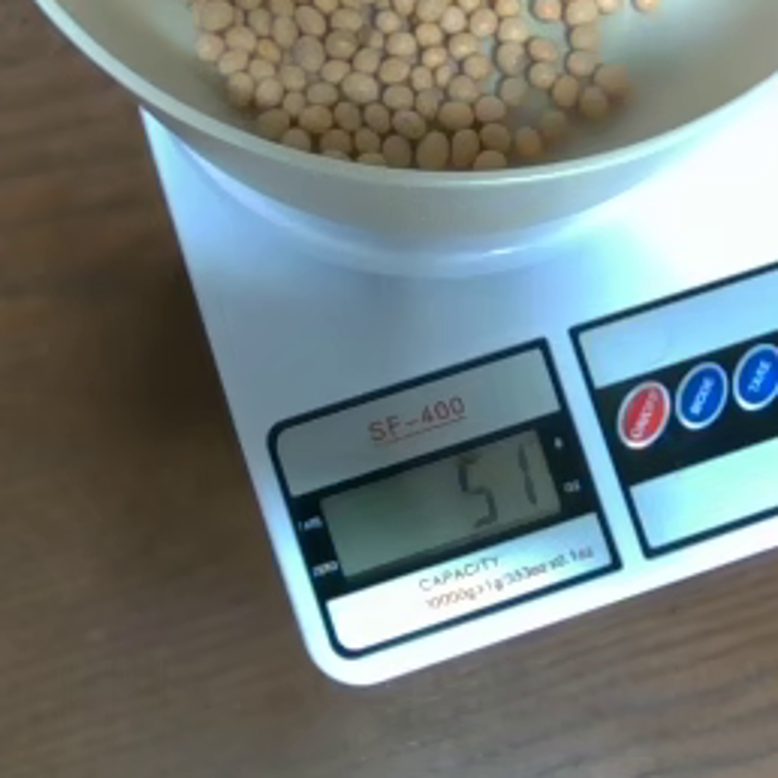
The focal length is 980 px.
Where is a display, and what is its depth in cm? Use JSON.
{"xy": [477, 493], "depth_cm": 22.1}
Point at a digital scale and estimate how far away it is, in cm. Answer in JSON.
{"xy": [577, 411], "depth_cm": 22.4}
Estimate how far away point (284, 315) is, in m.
0.23
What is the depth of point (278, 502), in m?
0.22
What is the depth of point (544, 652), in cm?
23.2
